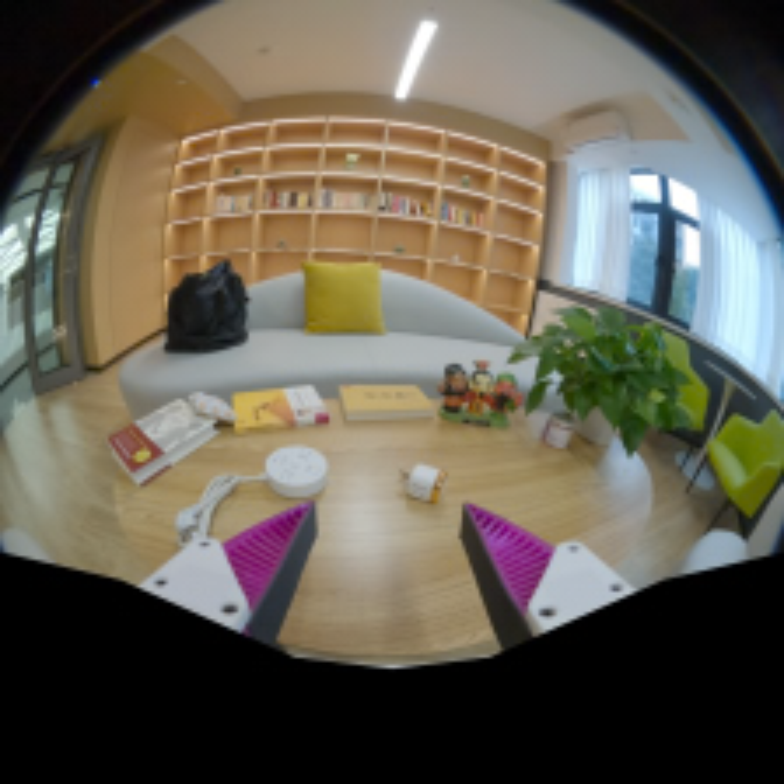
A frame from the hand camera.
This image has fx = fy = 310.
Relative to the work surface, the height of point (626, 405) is 168 millimetres.
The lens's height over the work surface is 337 millimetres.
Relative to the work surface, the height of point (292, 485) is 29 millimetres.
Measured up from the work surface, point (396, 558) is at 0 millimetres.
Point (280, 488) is 18 millimetres above the work surface.
